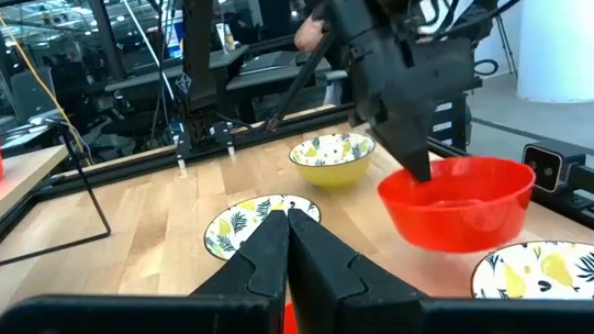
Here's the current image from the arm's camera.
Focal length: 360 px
Gripper direction (vertical, image) to get closer to the patterned bowl at column 550, row 269: down.
For the patterned bowl at column 550, row 269 to get to the red mini bowl at column 457, row 213, it must be dragged across the image to the left.
For the red mini bowl at column 457, row 213 versus the patterned bowl at column 550, row 269 in the camera frame, the vertical direction is up.
